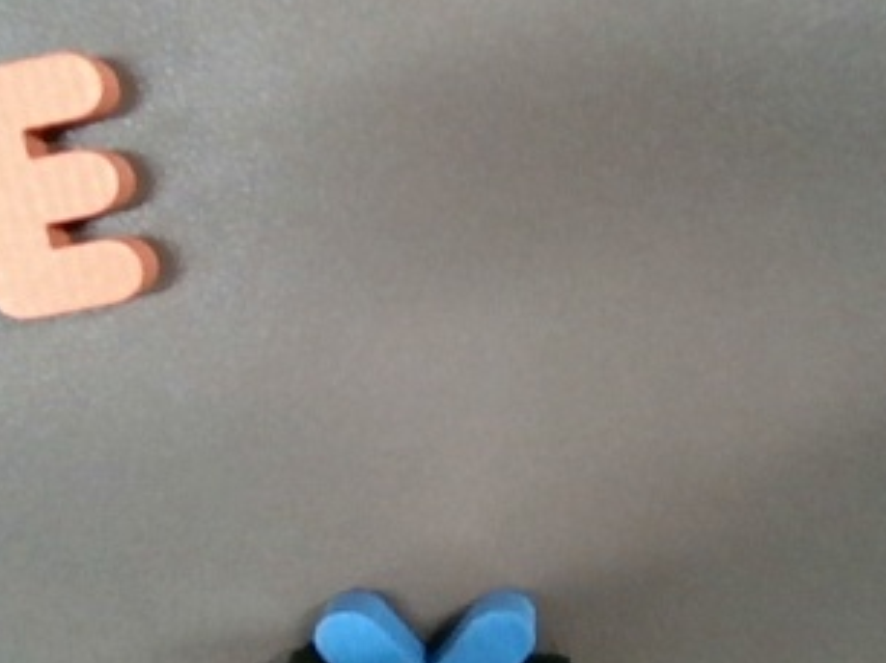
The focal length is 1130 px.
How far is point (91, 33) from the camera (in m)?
0.144
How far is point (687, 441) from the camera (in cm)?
15.3
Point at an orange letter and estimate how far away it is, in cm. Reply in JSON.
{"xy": [21, 186], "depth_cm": 14.0}
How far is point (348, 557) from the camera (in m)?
0.155
